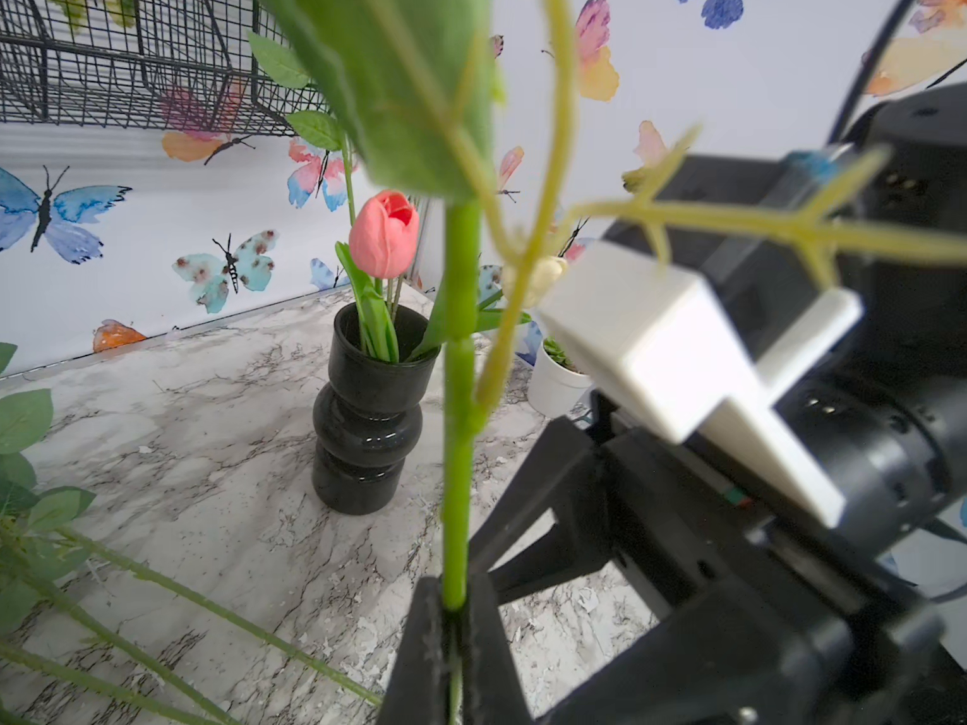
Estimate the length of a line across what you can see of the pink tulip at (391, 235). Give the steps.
Actual span ~ 3.2 cm
Edge pixels: (353, 223), (416, 244)
Apparent span = sqrt((416 - 353)**2 + (244 - 223)**2) = 66 px
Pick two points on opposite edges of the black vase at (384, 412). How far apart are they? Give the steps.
Actual span ~ 9.8 cm
Edge pixels: (317, 398), (421, 420)
Apparent span = sqrt((421 - 317)**2 + (420 - 398)**2) = 106 px
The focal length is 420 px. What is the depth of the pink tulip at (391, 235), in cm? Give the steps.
Depth = focal length * actual span / apparent span = 420 * 3.2 / 66 = 20.4 cm
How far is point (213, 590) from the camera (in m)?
0.34
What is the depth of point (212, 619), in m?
0.32
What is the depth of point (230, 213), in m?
0.56
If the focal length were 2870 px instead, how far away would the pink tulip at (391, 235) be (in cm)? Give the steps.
Depth = focal length * actual span / apparent span = 2870 * 3.2 / 66 = 139.2 cm
